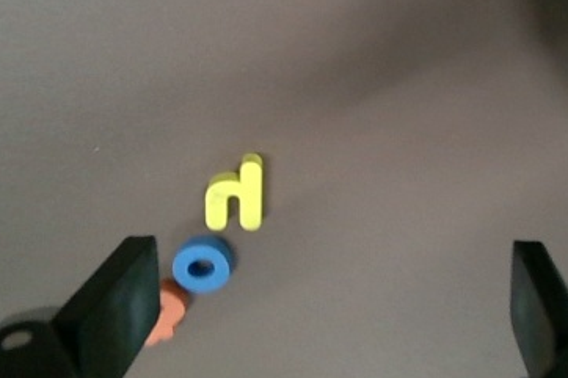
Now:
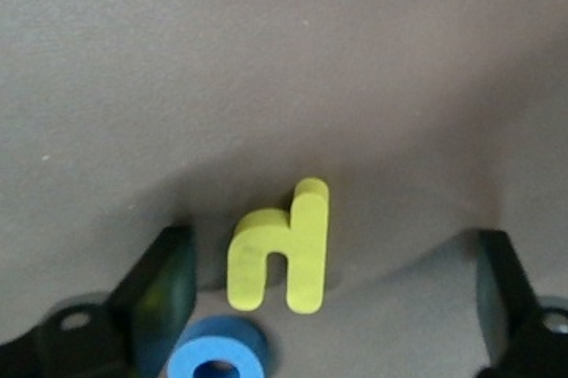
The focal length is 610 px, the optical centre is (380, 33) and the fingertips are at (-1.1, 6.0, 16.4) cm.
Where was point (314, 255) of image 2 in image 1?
[255, 197]
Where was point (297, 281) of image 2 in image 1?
[246, 212]
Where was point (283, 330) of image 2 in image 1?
[239, 241]
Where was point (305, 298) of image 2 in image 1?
[251, 222]
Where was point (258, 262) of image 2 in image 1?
[222, 202]
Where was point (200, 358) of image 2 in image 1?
[190, 259]
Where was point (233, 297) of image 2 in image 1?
[209, 222]
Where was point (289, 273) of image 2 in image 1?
[241, 208]
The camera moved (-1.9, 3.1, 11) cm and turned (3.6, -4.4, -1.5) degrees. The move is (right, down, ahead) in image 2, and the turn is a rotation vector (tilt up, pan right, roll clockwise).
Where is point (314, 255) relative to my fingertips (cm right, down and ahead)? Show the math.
Same point in image 1: (255, 197)
Lens distortion: small
Without the rotation = (255, 197) rotated by (-3.6, 4.4, 1.5) degrees = (297, 234)
Disparity in y = 234 - 255 = -21 px
Pixels from centre = 234 - 33 = 201 px
Depth = (focal length * move down - pixels from centre * move ahead) / disparity = (610 * 3.1 - 201 * 11) / (-21) = (1891 - 2211) / (-21) = -320 / (-21) = 15.2 cm
Right of the camera = (x - centre x) * depth / focal length = (314 - 380) * 15.2 / 610 = -1.6 cm
Down from the camera = (y - centre y) * depth / focal length = (255 - 33) * 15.2 / 610 = 5.5 cm
Offset = (right, down, depth) - fingertips = (-1.6, 5.5, 15.2) - (-1.1, 6.0, 16.4) = (-0.5, -0.5, -1.2) cm
Between the fingers? yes
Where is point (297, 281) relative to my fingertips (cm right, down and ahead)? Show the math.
Same point in image 1: (246, 212)
Lens distortion: small
Without the rotation = (246, 212) rotated by (-3.6, 4.4, 1.5) degrees = (287, 249)
Disparity in y = 249 - 281 = -32 px
Pixels from centre = 249 - 33 = 216 px
Depth = (focal length * move down - pixels from centre * move ahead) / disparity = (610 * 3.1 - 216 * 11) / (-32) = (1891 - 2376) / (-32) = -485 / (-32) = 15.2 cm
Right of the camera = (x - centre x) * depth / focal length = (297 - 380) * 15.2 / 610 = -2.1 cm
Down from the camera = (y - centre y) * depth / focal length = (281 - 33) * 15.2 / 610 = 6.2 cm
Offset = (right, down, depth) - fingertips = (-2.1, 6.2, 15.2) - (-1.1, 6.0, 16.4) = (-1.0, 0.2, -1.2) cm
Between the fingers? yes
